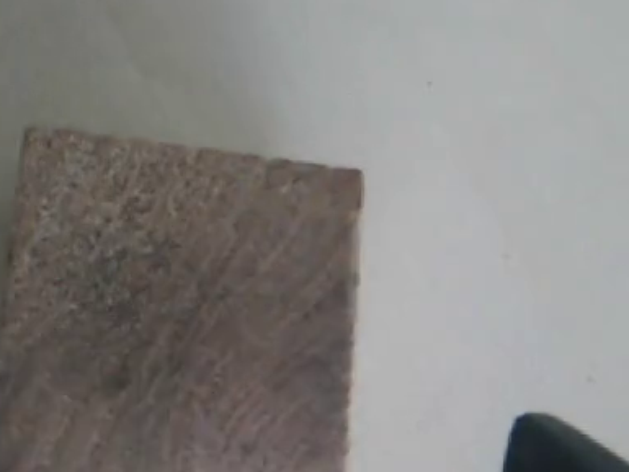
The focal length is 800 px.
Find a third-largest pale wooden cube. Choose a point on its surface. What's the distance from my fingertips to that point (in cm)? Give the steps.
Where the fingertips would meet: pixel (204, 459), depth ~ 12.0 cm
Third-largest pale wooden cube: pixel (180, 317), depth ~ 11.3 cm
Ahead = object depth - fingertip depth = 11.3 - 12.0 = -0.7 cm
Right of the fingertips ~ -0.3 cm
Down from the fingertips ~ -2.2 cm
Straight-line distance = sqrt(ahead**2 + right**2 + down**2) = sqrt((-0.7)**2 + (-0.3)**2 + (-2.2)**2) = 2.3 cm
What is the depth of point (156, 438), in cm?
11.1
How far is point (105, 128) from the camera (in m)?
0.16
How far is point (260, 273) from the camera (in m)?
0.12
